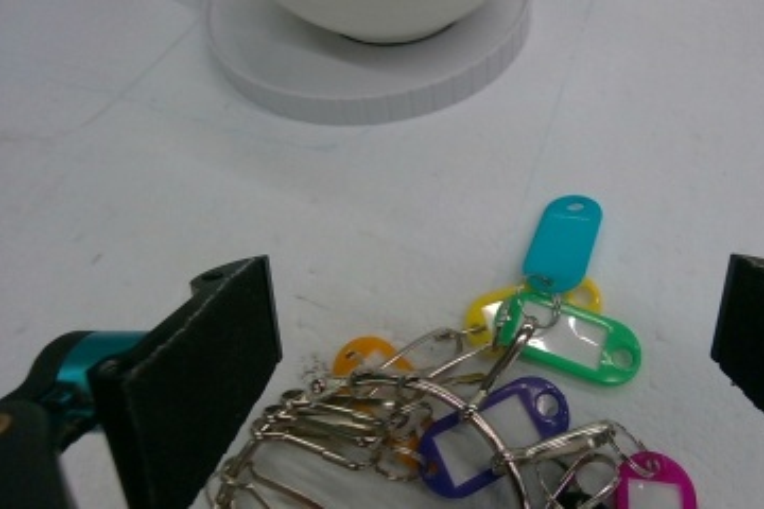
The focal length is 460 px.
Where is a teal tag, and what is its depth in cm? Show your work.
Position in the image: (563, 242)
Edge pixels: (535, 233), (591, 254)
Apparent size = √((591 - 535)² + (254 - 233)²) = 60 px
Physical size ≈ 2.1 cm
Distance from the camera = focal length · physical size / apparent size = 460 · 2.1 / 60 = 16.1 cm
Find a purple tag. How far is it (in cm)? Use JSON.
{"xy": [495, 423], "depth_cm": 13.3}
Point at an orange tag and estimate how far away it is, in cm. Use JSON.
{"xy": [361, 355], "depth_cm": 14.7}
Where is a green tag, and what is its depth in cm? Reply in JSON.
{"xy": [574, 340], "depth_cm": 14.8}
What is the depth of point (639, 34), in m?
0.232
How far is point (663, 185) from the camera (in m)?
0.185
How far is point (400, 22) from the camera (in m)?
0.183
